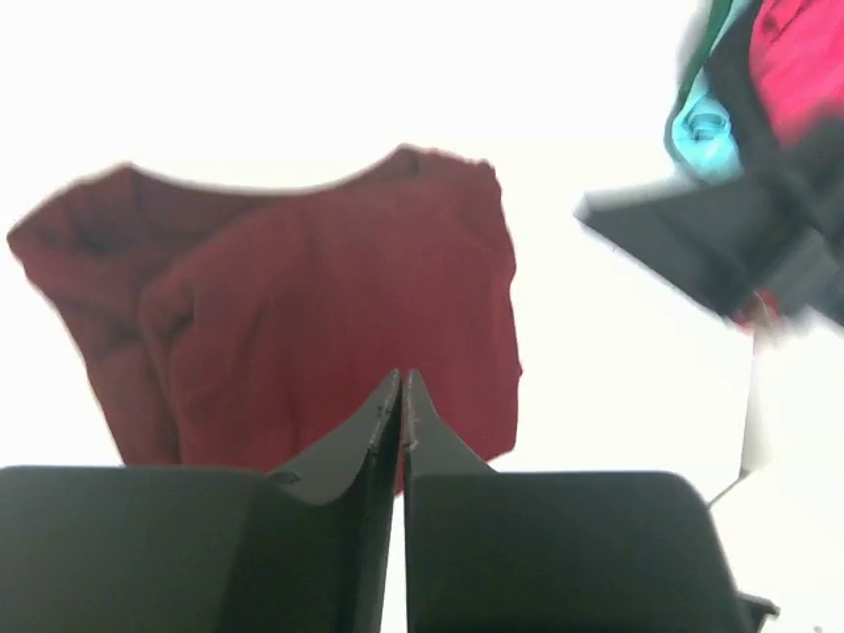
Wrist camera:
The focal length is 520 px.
<question>the maroon cloth at (x=235, y=319) less than 0.31 metres from the end effector fingertips</question>
<answer>yes</answer>
